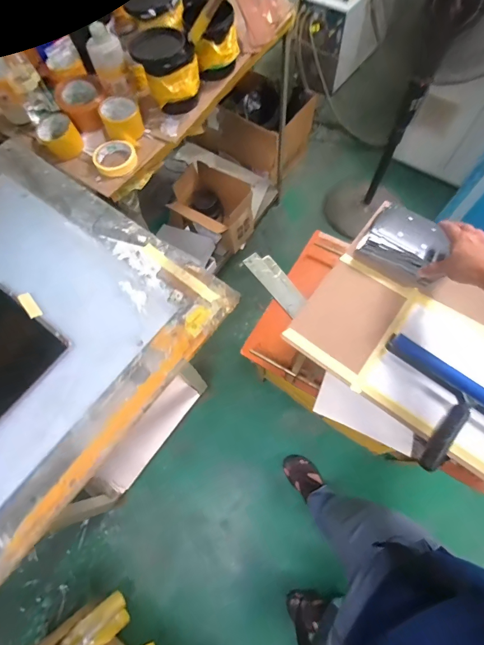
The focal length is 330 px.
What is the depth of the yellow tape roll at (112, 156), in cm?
75.1
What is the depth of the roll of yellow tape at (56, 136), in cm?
76.9
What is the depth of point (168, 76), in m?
0.695
